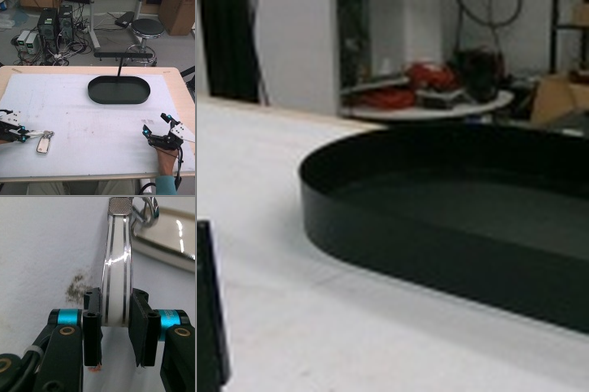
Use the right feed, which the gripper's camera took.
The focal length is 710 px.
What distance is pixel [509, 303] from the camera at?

It's 270 mm away.

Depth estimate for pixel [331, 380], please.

It's about 234 mm away.

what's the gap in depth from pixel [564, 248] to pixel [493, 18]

Around 3221 mm, I think.

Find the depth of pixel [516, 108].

Depth: 3196 mm.

